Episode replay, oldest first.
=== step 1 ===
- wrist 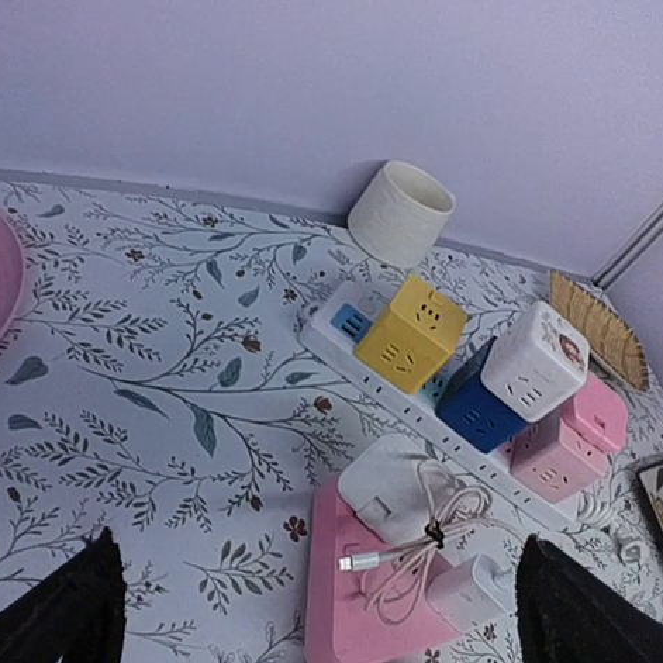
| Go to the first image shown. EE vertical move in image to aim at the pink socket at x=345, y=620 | down |
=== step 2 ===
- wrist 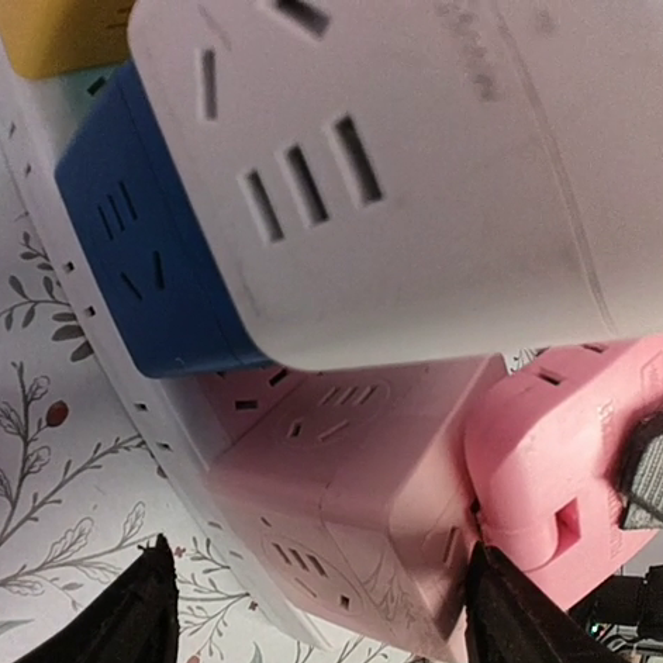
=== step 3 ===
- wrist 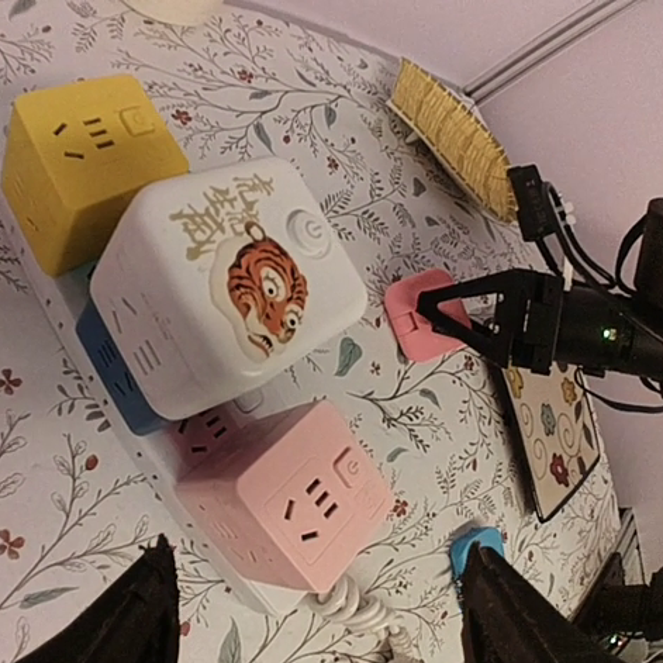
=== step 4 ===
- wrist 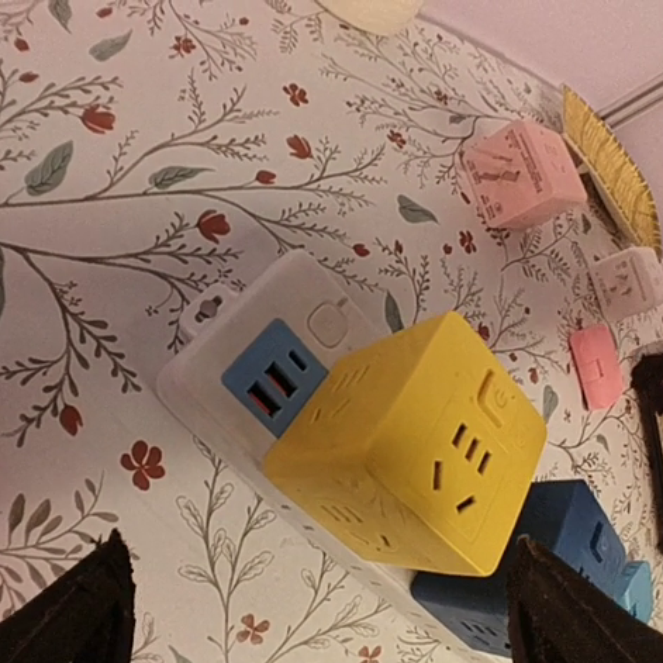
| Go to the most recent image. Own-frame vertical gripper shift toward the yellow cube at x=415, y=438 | up |
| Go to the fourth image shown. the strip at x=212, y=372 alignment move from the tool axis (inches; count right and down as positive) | (-1.4, -0.3) |
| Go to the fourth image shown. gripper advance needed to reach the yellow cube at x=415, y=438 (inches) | 1.3 |
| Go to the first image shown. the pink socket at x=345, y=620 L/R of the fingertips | right |
